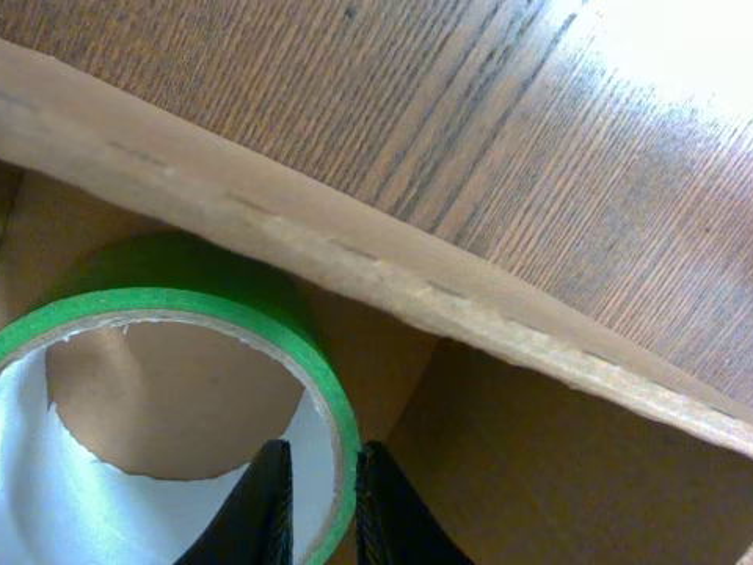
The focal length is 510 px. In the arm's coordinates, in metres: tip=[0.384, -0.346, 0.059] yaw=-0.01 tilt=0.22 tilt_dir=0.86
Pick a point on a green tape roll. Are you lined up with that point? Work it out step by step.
Green tape roll: at (165, 273)
Spot straight below the gripper: (320, 432)
Gap right in the image ≈ -0.030 m
Gap up in the image ≈ 0.033 m
Image right, in the arm's axes = (cos(yaw), sin(yaw)) = (cos(-0.01), sin(-0.01)) = (1.000, -0.010)
Image up, in the arm's axes = (-sin(yaw), cos(yaw)) = (0.010, 1.000)
Move = gap right × image right + gap up × image up = -0.030 × (1.000, -0.010) + 0.033 × (0.010, 1.000) = (-0.030, 0.033) m
Goal = tip + move = (0.384, -0.346) + (-0.030, 0.033) = (0.354, -0.313) m
Distance to move = √((-0.030)² + 0.033²) = 0.045 m
Lined up (within 0.02 m)? 0.045 ≥ 0.02, so no
